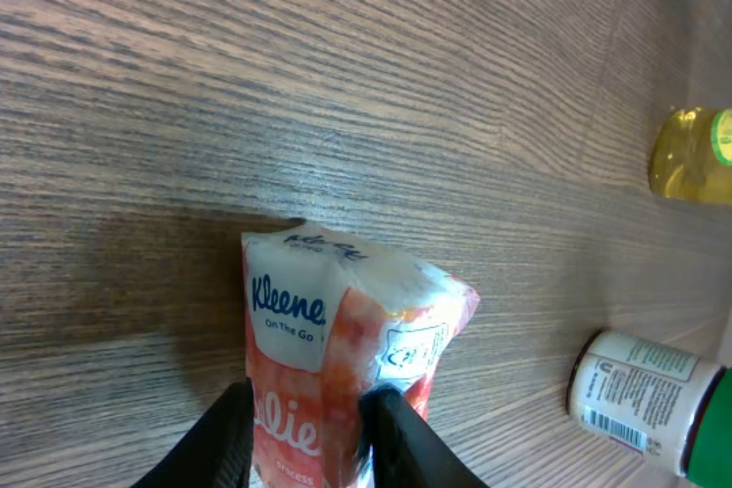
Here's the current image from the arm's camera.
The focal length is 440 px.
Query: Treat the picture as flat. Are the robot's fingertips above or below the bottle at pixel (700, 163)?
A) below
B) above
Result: A
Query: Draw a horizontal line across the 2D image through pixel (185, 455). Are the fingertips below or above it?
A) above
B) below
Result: A
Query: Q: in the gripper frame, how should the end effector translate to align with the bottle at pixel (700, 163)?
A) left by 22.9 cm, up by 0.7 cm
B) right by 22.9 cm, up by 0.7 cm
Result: B
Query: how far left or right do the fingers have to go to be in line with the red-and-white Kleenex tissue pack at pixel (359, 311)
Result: Right by 0.9 cm
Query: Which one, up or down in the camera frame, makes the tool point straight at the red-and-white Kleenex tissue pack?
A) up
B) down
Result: A
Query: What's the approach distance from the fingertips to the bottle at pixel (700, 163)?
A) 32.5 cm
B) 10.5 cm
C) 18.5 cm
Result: C
